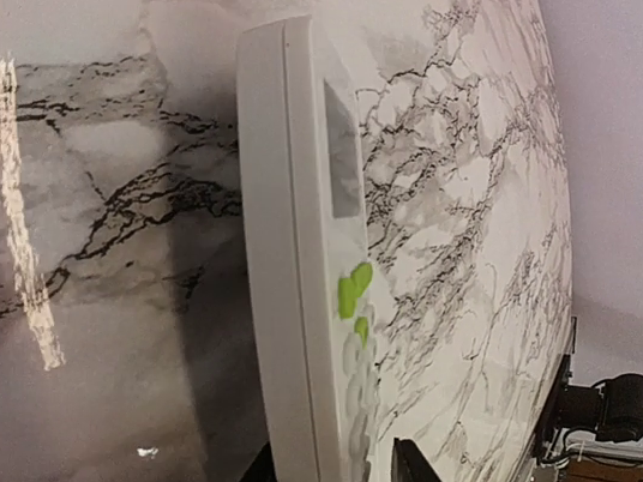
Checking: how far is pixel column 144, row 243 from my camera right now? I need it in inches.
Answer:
3.2
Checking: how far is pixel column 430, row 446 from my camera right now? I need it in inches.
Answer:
7.1
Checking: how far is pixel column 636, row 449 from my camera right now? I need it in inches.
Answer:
14.1
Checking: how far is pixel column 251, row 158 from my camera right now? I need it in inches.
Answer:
2.7
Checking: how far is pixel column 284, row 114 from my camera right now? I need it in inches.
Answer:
2.6
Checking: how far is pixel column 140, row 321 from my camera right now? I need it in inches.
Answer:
3.1
